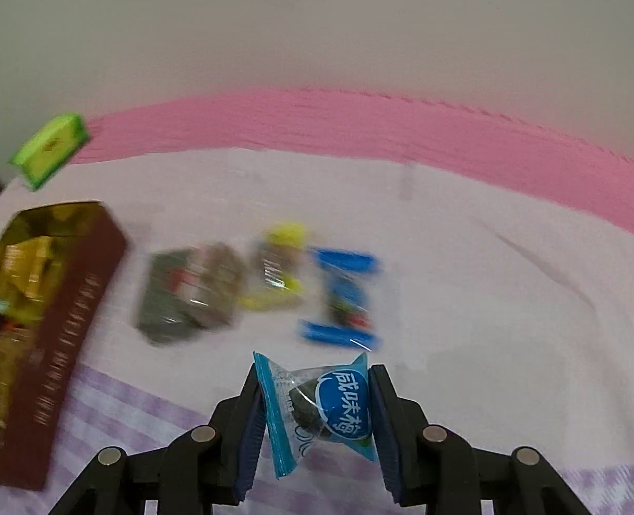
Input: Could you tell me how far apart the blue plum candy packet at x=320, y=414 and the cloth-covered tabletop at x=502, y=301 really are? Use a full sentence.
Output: The 3D distance between the blue plum candy packet at x=320, y=414 and the cloth-covered tabletop at x=502, y=301 comes to 16 cm.
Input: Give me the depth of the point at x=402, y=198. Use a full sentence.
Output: The distance from the camera to the point at x=402, y=198 comes out to 26 cm.
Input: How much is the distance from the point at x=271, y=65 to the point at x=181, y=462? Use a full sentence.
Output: From the point at x=271, y=65 to the point at x=181, y=462 it is 44 cm.
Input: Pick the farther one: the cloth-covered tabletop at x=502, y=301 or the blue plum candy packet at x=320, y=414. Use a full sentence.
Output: Of the cloth-covered tabletop at x=502, y=301 and the blue plum candy packet at x=320, y=414, the one farther from the camera is the cloth-covered tabletop.
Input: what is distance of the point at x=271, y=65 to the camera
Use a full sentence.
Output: From the lens, the point at x=271, y=65 is about 38 cm away.
